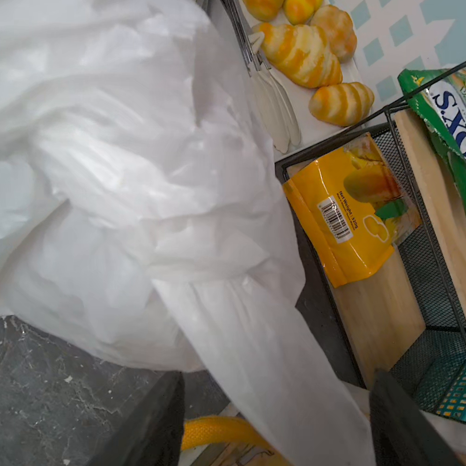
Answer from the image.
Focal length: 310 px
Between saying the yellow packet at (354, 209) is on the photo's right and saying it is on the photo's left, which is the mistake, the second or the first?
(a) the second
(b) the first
a
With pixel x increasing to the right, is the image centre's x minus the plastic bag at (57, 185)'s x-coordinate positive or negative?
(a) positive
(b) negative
a
